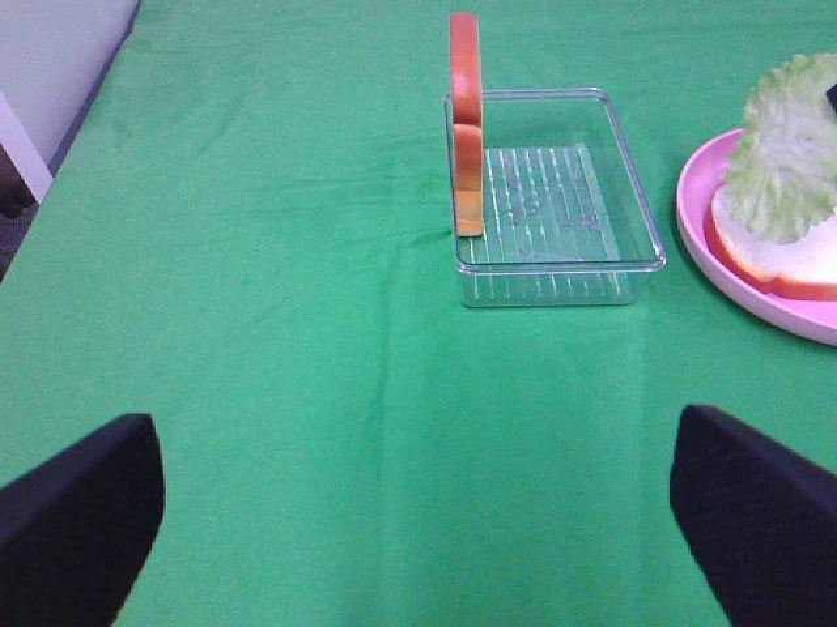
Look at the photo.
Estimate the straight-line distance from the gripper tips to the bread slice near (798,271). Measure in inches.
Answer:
16.0 inches
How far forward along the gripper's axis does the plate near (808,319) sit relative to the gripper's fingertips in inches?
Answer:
10.4 inches
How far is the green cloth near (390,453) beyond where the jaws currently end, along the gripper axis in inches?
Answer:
8.7 inches
